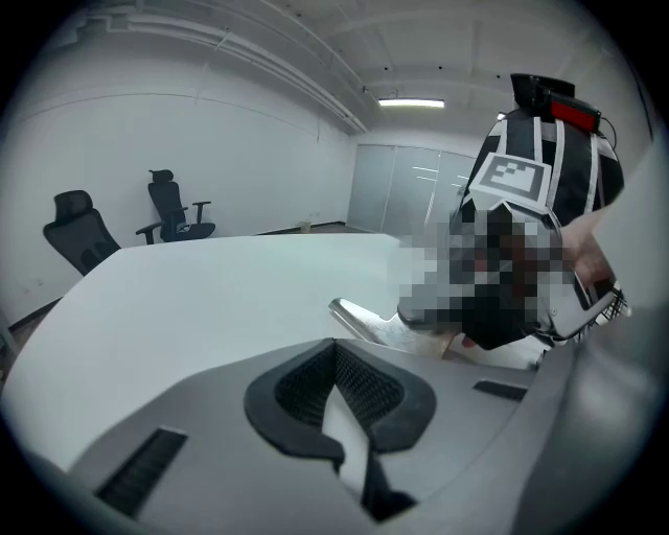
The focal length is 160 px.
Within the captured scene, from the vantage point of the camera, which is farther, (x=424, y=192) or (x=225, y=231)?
(x=424, y=192)

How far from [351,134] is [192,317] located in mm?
5020

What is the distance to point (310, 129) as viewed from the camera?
8.381 feet

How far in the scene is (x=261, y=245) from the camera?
0.363 m

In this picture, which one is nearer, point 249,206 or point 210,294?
point 210,294

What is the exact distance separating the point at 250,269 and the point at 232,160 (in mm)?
2433

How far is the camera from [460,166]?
2.583 m

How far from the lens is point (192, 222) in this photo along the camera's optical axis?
5.263 ft

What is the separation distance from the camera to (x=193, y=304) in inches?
6.34

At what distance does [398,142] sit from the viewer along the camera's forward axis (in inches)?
122.12

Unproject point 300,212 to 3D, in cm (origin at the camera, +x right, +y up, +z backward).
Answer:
(-71.4, 110.2, -321.9)

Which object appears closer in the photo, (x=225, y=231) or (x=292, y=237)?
(x=292, y=237)

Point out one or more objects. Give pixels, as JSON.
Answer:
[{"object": "clip", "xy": [360, 318]}]

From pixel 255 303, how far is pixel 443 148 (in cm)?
442.8

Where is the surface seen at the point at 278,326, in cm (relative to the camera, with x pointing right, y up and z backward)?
(-6.3, -7.1, -16.8)

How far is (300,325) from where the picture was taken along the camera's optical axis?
0.176m

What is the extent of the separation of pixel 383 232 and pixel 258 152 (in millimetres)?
3353

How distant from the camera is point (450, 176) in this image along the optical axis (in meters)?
2.776
